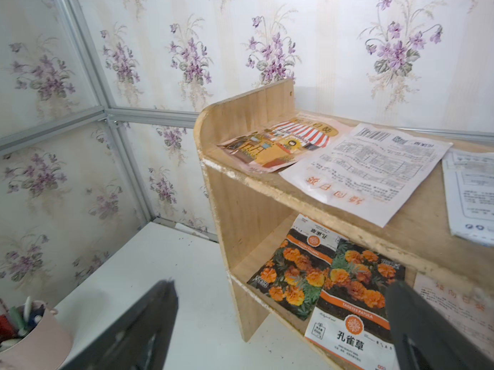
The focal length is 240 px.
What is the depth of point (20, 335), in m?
0.460
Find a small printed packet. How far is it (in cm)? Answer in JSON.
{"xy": [291, 276], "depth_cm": 38.7}
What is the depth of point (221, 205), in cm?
35.4
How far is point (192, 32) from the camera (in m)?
0.538
